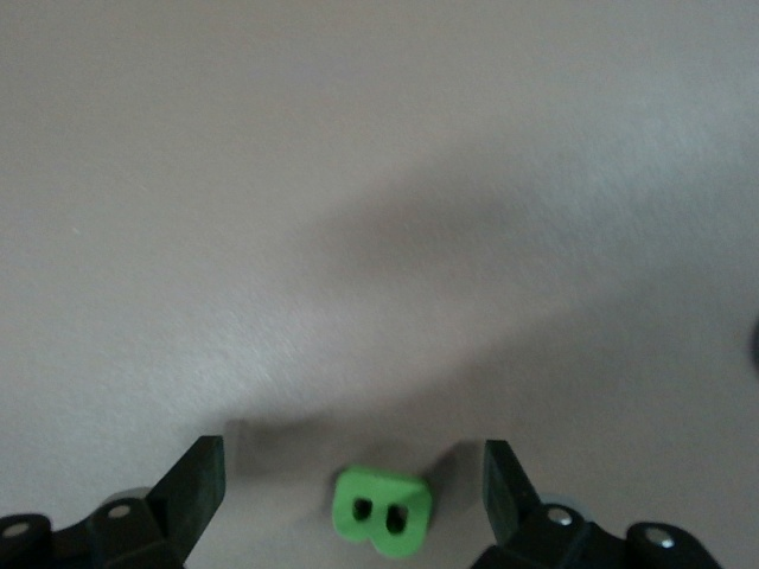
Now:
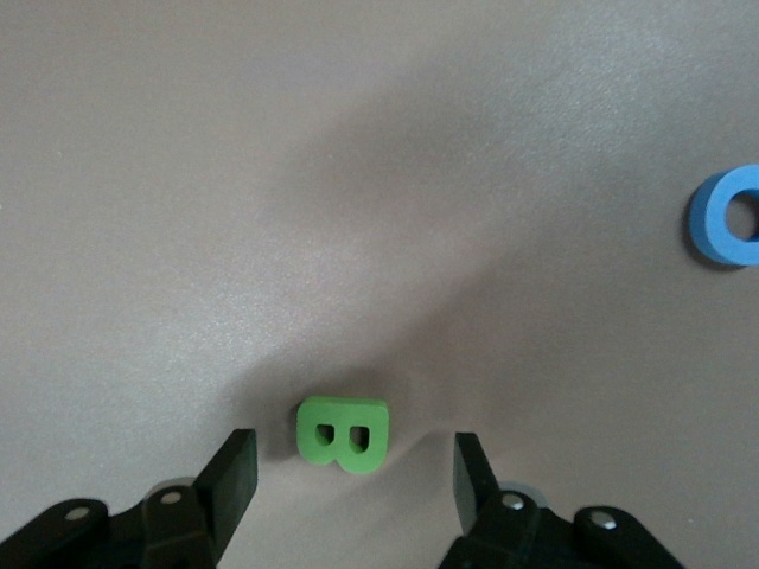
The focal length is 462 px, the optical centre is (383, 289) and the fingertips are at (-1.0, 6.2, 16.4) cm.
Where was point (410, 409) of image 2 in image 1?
[453, 491]
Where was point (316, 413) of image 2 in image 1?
[354, 485]
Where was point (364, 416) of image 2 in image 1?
[404, 493]
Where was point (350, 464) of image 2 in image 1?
[385, 545]
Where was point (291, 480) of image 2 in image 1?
[315, 548]
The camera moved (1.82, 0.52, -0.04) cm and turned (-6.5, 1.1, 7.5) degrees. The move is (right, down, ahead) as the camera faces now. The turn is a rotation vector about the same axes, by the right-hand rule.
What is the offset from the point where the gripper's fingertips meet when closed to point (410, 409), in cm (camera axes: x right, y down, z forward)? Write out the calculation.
In image 1: (453, 491)
Lens distortion: small
With the camera's turn undone = (453, 491) rotated by (6.5, -1.1, -7.5) degrees = (463, 421)
Disparity in x = 463 - 410 = 53 px
Pixels from centre = 463 - 383 = 80 px
Depth = (focal length * move right - pixels from centre * move ahead) / disparity = (462 * 1.82 - 80 * (-0.04)) / 53 = (840.84 - (-3.2)) / 53 = 844.04 / 53 = 15.9 cm
Right of the camera = (x - centre x) * depth / focal length = (410 - 383) * 15.9 / 462 = 0.9 cm
Down from the camera = (y - centre y) * depth / focal length = (409 - 289) * 15.9 / 462 = 4.1 cm
From the fingertips = (right, down, depth) - fingertips = (0.9, 4.1, 15.9) - (-1.0, 6.2, 16.4) = (1.9, -2.1, -0.5) cm
Between the fingers? no
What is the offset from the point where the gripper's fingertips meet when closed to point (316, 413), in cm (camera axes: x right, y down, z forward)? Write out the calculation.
In image 1: (354, 485)
Lens distortion: small
With the camera's turn undone = (354, 485) rotated by (6.5, -1.1, -7.5) degrees = (368, 429)
Disparity in x = 368 - 316 = 52 px
Pixels from centre = 368 - 383 = -15 px
Depth = (focal length * move right - pixels from centre * move ahead) / disparity = (462 * 1.82 - (-15) * (-0.04)) / 52 = (840.84 - 0.6) / 52 = 840.24 / 52 = 16.2 cm
Right of the camera = (x - centre x) * depth / focal length = (316 - 383) * 16.2 / 462 = -2.3 cm
Down from the camera = (y - centre y) * depth / focal length = (413 - 289) * 16.2 / 462 = 4.3 cm
From the fingertips = (right, down, depth) - fingertips = (-2.3, 4.3, 16.2) - (-1.0, 6.2, 16.4) = (-1.3, -1.9, -0.2) cm
Between the fingers? no
